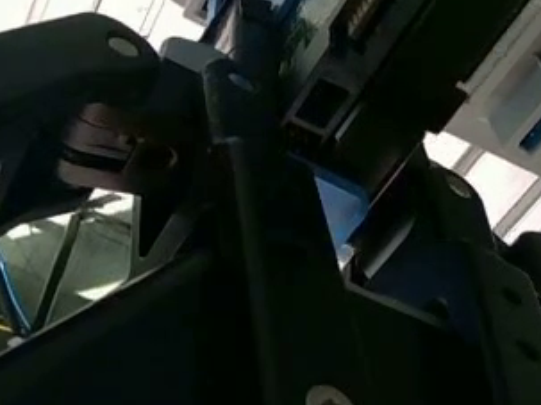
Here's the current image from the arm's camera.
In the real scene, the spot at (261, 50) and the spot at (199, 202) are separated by 1.7 inches, point to point.
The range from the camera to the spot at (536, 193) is 13.5 inches.
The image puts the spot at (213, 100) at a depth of 4.2 inches.
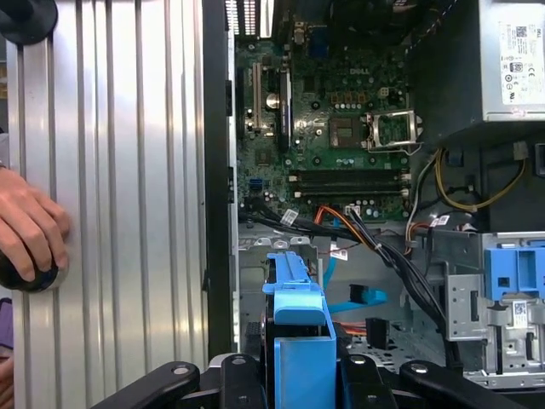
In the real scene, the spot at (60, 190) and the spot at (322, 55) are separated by 15.6 inches, point to point.
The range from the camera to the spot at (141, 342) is 17.8 inches.
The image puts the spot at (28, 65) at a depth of 18.0 inches.
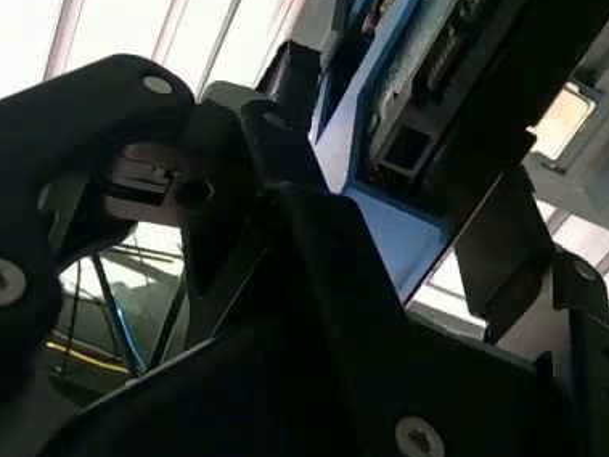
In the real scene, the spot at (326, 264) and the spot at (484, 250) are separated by 2.3 inches, point to point.
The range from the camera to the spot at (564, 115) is 9.8 inches.
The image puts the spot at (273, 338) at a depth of 3.1 inches.
